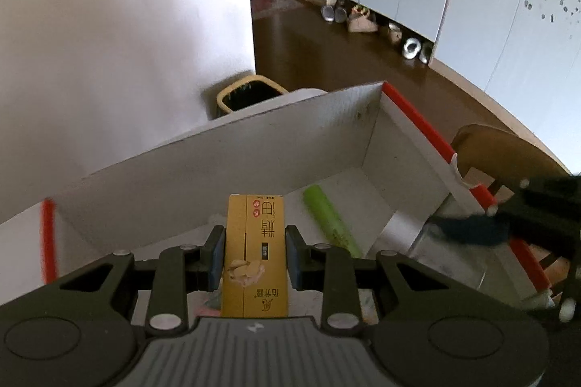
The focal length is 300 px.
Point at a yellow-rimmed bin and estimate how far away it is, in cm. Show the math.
Location: (246, 93)
Edges: (217, 102), (274, 81)
Apparent span = √((274 − 217)² + (102 − 81)²) = 61 px
Physical span ≈ 23.8 cm
Distance from the camera = focal length × physical span / apparent span = 300 × 23.8 / 61 = 117.0 cm
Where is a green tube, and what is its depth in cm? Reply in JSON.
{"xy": [331, 220], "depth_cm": 25.7}
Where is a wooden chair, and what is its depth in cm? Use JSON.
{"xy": [508, 150], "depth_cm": 29.4}
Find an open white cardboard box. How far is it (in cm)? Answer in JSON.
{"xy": [217, 150], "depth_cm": 21.2}
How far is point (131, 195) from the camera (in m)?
0.21
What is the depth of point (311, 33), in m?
1.99
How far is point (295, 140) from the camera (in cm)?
23.9
